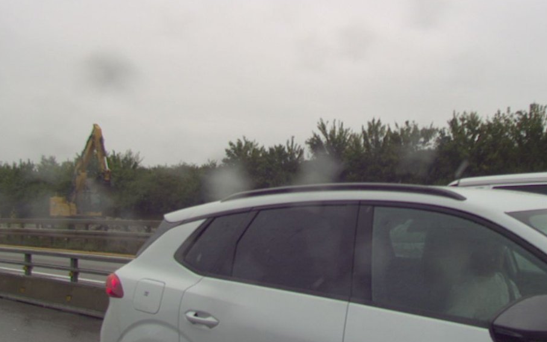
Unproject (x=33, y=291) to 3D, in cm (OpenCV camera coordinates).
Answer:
(-384, 188, 964)

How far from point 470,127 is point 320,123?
1317 cm

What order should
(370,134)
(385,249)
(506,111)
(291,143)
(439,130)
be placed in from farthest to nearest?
(291,143), (370,134), (439,130), (506,111), (385,249)

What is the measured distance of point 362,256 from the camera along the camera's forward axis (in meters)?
3.62

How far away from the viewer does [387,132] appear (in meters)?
46.7

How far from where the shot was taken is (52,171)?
77388 mm

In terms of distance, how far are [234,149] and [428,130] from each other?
62.7ft

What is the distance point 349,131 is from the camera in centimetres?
4886

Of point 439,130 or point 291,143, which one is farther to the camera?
point 291,143

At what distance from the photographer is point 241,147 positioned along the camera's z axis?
56352 mm

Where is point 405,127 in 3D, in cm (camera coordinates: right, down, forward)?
(995, -313, 4544)

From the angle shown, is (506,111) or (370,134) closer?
(506,111)

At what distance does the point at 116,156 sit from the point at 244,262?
66.0 meters

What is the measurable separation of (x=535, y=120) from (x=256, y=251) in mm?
37532

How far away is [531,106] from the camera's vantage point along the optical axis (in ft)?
124

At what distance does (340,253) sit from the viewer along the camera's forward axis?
3.11m

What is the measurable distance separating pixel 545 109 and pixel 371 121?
13.0 m

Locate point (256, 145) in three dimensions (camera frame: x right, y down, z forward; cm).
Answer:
(-155, -221, 5500)

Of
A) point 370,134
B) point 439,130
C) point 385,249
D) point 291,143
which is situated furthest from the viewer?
point 291,143

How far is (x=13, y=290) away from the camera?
398 inches

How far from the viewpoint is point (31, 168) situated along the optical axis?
78542 millimetres

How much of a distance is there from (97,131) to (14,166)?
38.6m

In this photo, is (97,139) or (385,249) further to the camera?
(97,139)
